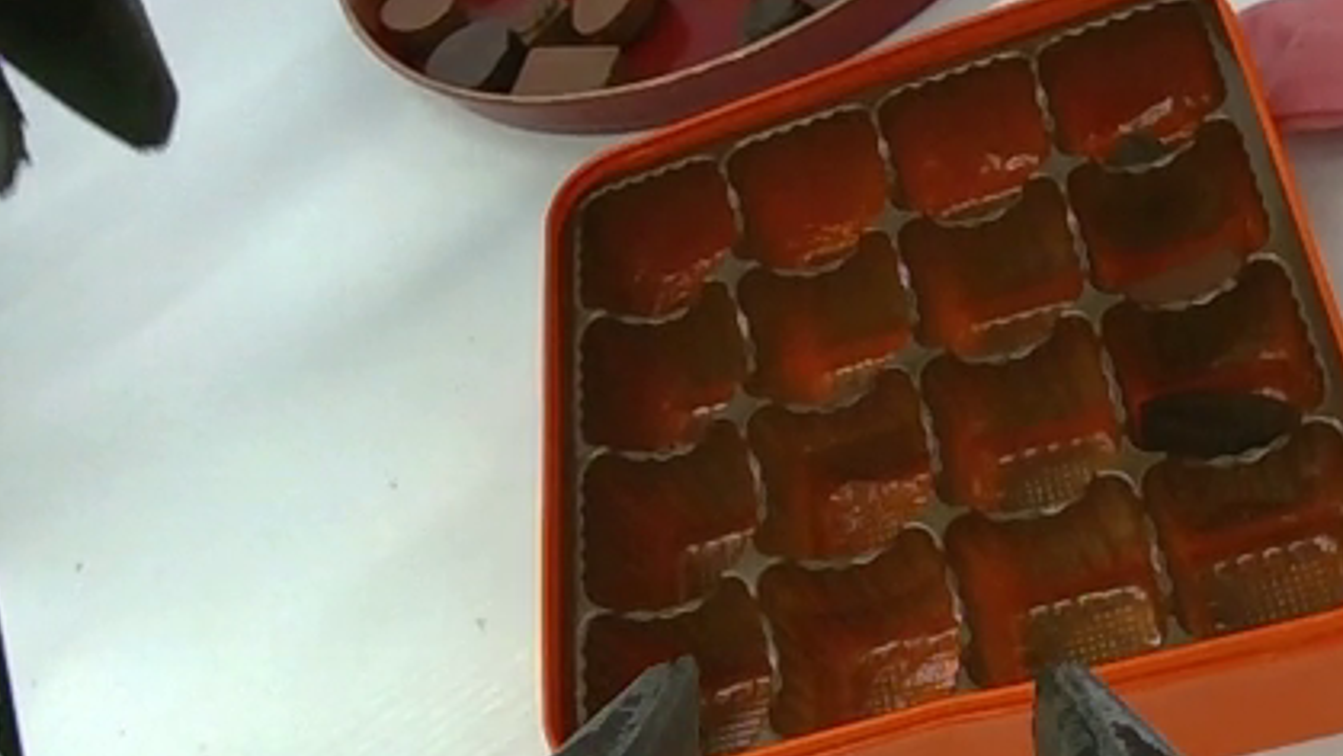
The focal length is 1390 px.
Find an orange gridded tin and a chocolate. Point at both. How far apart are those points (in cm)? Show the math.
Orange gridded tin: at (966, 440), depth ≈ 33.9 cm
Chocolate: at (617, 1), depth ≈ 46.2 cm
Offset across the image ≈ 18.9 cm
Depth offset = 46.2 - 33.9 = 12.3 cm
Straight-line distance = √(offset across the image² + depth offset²) = √(18.9² + 12.3²) = 22.5 cm
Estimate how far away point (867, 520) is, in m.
0.349
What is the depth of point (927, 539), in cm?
31.7
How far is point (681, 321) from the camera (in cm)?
35.9
